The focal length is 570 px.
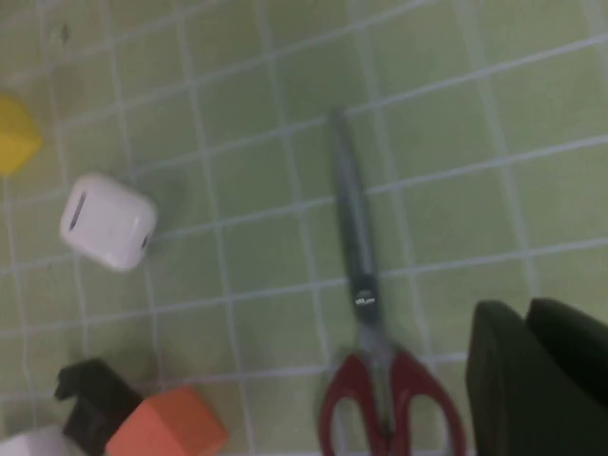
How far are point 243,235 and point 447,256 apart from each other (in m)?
0.111

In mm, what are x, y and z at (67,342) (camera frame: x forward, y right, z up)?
(354, -140, -66)

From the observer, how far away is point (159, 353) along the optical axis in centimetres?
32.8

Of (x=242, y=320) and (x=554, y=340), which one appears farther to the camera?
(x=242, y=320)

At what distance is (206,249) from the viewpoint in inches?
12.80

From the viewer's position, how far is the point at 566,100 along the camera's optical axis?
25.8 centimetres

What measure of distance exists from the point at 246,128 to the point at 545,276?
0.172m

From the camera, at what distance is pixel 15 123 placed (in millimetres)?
383

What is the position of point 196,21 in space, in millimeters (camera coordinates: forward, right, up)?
(342, -59, 127)

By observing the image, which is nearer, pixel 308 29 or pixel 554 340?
pixel 554 340

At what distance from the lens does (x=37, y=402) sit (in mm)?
358

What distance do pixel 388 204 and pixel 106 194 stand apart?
0.518ft

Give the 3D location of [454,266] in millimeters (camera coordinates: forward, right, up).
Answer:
(271, 75, -15)

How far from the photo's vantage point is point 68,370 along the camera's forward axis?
333 mm

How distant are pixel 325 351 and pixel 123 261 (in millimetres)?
124

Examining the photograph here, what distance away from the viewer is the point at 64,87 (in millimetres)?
373

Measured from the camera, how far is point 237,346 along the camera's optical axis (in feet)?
1.019

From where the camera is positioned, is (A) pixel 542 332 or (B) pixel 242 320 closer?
(A) pixel 542 332

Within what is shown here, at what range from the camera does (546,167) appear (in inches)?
10.22

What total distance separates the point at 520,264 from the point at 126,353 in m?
0.223

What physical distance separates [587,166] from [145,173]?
23.6 centimetres
